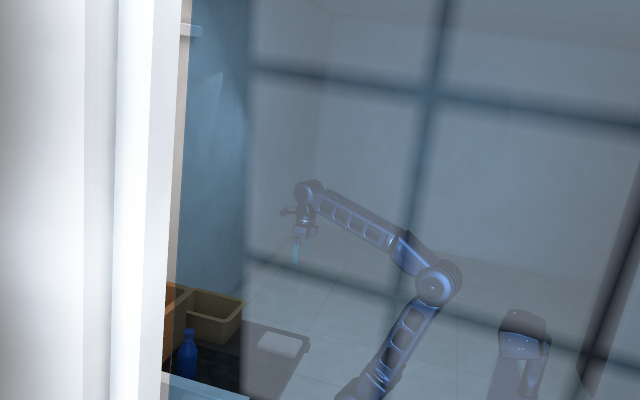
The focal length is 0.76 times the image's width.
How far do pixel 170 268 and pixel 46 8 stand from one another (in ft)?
9.118

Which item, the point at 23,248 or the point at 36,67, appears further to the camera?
the point at 23,248

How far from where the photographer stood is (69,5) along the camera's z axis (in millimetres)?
713

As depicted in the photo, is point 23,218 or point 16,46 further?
point 23,218

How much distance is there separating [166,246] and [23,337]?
0.935 ft

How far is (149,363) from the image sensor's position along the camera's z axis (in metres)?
0.968

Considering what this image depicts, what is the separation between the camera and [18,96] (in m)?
0.771

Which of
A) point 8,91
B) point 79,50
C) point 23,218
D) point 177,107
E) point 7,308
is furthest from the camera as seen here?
point 177,107

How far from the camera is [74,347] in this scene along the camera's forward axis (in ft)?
2.823

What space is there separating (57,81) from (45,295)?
358 millimetres

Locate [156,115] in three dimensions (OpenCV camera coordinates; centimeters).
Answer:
(-26.7, -13.8, 82.5)

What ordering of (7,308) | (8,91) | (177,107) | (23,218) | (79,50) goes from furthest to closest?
(177,107) > (7,308) > (23,218) > (8,91) > (79,50)

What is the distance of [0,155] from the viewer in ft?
2.644

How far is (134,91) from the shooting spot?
31.58 inches

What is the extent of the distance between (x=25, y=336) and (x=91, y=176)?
0.330 m

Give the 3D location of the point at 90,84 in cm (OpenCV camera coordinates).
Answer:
(-34.0, -17.1, 74.9)

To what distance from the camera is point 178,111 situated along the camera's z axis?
304.7 cm

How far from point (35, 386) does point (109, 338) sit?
14.9 cm

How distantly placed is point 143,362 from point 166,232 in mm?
248

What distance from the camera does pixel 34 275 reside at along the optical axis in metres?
0.846

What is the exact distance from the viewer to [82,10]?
710 mm

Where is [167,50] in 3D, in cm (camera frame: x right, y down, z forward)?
(-24.7, -24.2, 81.9)

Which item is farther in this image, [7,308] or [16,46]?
[7,308]
